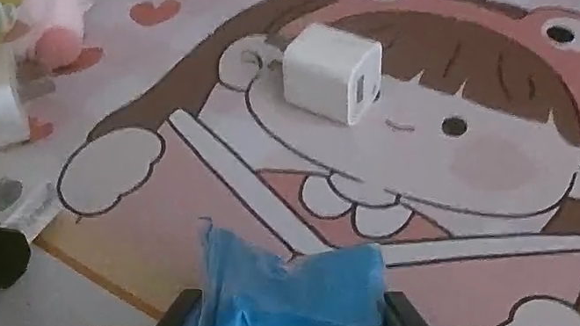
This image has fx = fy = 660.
A gripper starting at the camera moves straight at a fixed speed. Which of the crumpled blue wad or the white charger cube at pixel [332, 76] takes more time to reach? Answer: the white charger cube
Which of the white charger cube at pixel [332, 76] or the crumpled blue wad could the wrist camera touch with a shorter straight move? Answer: the crumpled blue wad
